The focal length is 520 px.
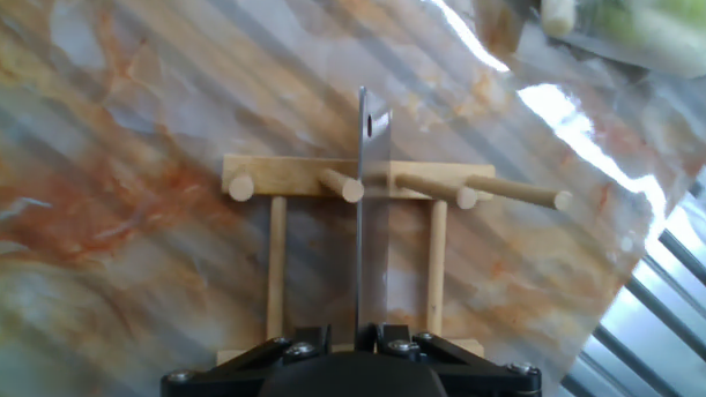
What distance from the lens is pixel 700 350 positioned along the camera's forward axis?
1.219ft

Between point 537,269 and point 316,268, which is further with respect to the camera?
point 537,269

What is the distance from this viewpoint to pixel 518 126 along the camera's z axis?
0.33m

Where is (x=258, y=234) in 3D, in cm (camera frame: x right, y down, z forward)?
(-5.4, 2.1, 29.9)

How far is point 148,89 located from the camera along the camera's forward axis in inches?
11.05

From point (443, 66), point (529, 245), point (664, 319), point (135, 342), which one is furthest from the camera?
point (664, 319)

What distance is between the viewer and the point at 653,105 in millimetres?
344

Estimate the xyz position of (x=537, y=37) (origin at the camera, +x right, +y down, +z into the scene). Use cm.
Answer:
(11.5, -10.0, 32.3)

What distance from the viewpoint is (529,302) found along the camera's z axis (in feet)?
1.11

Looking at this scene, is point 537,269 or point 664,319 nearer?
point 537,269

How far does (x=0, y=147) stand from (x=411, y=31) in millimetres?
229

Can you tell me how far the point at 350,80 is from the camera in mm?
302

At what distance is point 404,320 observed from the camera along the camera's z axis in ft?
1.06

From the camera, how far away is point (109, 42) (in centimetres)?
27.5

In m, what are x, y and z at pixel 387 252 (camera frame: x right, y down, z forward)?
(0.020, 0.031, 0.305)

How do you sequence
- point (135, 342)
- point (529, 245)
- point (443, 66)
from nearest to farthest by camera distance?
point (135, 342) → point (443, 66) → point (529, 245)

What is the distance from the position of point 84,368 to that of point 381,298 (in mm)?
165

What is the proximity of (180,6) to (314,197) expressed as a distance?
4.97 inches

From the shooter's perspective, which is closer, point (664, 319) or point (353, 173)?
point (353, 173)

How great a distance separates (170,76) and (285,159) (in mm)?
76

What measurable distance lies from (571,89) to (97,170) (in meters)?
0.28

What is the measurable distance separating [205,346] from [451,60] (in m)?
0.22

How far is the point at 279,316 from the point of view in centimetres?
29.9
